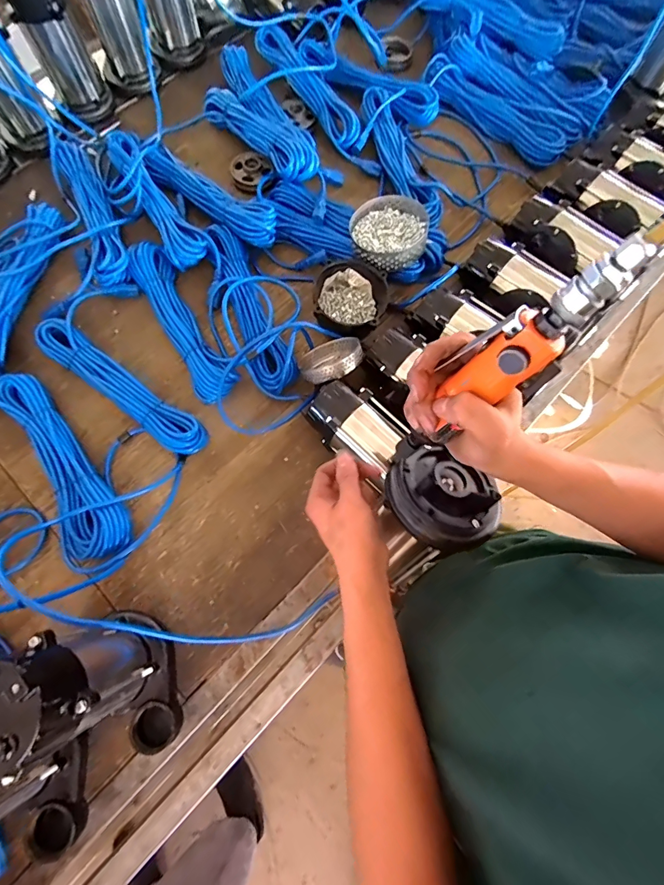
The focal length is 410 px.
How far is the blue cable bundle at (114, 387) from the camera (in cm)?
66.9
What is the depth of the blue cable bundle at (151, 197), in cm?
76.3
